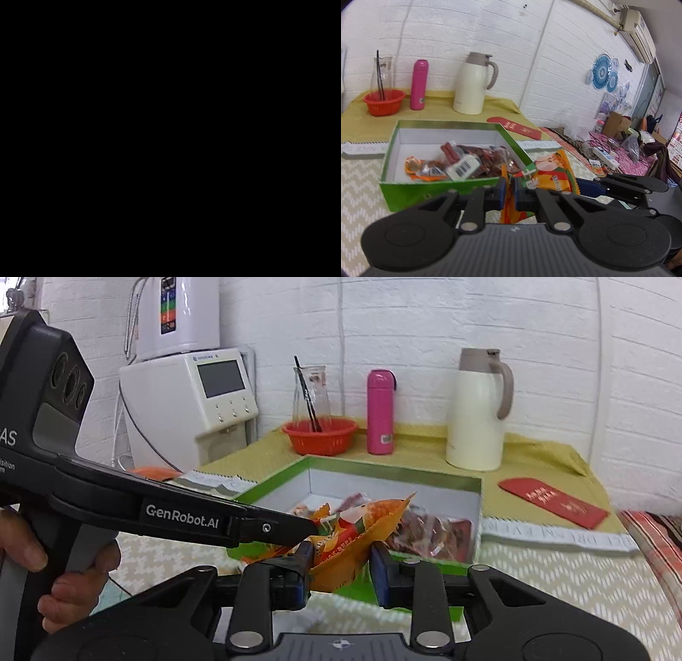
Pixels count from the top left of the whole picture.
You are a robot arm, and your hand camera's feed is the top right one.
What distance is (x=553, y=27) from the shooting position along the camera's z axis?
2.276 ft

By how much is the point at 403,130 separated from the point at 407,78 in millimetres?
362

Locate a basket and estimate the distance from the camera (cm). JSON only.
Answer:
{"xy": [383, 103], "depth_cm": 36.5}

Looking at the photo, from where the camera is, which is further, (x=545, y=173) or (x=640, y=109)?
(x=640, y=109)

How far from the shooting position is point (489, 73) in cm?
67.4

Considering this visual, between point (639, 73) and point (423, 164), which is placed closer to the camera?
point (423, 164)

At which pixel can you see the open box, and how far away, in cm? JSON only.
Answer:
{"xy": [405, 187], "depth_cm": 16.9}

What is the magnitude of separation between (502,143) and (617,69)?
1.398 meters

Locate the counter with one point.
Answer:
[360, 192]

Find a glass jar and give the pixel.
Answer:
[381,72]

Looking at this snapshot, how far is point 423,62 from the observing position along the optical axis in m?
0.459

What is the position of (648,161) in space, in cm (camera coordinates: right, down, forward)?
(129.8, 19.7, 115.2)

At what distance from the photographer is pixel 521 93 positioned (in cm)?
83.9

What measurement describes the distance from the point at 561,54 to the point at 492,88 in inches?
18.44

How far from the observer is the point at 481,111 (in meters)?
0.694

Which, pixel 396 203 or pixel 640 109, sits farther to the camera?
pixel 640 109

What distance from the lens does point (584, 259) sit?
4.0cm

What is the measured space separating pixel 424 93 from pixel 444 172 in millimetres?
438

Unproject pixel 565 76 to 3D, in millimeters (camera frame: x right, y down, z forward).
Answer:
(308, -415, 915)

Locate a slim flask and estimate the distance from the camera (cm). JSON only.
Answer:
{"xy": [418, 85], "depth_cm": 48.6}

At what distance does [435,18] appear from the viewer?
0.431 meters

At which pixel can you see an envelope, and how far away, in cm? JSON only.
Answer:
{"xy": [515, 128], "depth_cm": 62.2}

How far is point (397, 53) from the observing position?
428mm
